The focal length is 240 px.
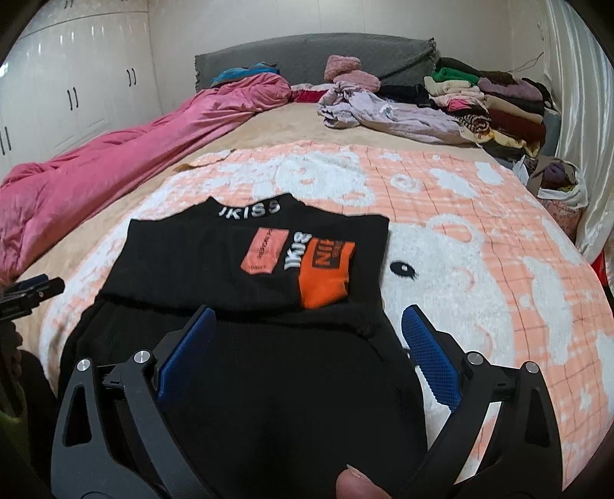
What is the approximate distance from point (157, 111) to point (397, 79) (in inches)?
101.98

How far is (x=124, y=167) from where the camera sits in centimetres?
53.8

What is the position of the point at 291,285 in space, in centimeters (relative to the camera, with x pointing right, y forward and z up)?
(-1.5, 22.4, -3.9)

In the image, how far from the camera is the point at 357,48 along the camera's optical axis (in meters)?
1.375

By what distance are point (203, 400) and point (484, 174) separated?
0.696 metres

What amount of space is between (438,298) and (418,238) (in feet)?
0.327

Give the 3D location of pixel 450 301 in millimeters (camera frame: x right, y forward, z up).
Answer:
(153, 214, -60)

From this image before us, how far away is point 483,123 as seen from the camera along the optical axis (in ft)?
3.340

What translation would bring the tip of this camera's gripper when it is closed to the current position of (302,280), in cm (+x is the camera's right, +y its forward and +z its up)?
(-0.5, 10.3, 0.2)

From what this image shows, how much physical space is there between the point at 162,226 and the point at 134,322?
0.161 meters

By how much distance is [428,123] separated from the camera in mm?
663

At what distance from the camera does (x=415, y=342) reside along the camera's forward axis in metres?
0.091

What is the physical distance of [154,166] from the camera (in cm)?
62.3

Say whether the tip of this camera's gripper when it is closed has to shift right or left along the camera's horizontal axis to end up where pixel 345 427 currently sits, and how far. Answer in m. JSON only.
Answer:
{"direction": "right", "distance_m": 0.027}

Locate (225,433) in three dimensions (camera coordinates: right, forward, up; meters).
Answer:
(-0.063, 0.130, -0.144)

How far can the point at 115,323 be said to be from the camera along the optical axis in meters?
0.198

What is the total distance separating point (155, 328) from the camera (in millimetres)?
200

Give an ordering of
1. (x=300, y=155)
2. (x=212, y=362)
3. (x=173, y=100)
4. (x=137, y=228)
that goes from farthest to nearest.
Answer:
(x=173, y=100) > (x=300, y=155) > (x=137, y=228) > (x=212, y=362)

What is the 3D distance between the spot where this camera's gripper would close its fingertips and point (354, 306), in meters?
0.094

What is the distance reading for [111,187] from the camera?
507mm

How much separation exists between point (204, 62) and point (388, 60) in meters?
1.670

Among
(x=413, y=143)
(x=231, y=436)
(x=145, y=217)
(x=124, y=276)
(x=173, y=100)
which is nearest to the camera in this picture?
(x=231, y=436)

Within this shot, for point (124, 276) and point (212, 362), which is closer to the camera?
point (212, 362)

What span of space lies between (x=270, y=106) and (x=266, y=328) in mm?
1450

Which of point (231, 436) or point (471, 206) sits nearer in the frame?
point (231, 436)

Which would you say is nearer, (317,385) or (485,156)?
(317,385)

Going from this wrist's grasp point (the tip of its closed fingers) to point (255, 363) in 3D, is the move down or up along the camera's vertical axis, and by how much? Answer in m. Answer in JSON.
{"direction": "down", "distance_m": 0.063}
